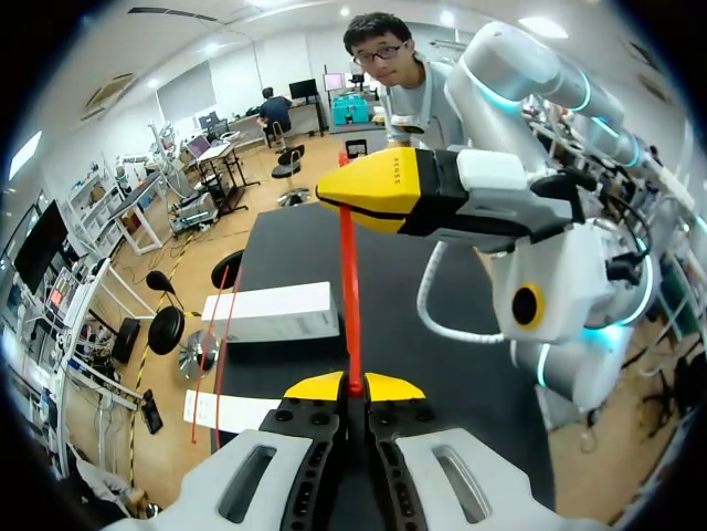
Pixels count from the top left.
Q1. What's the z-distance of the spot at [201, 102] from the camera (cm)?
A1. 320

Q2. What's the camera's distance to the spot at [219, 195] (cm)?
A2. 230

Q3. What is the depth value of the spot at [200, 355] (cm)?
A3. 122

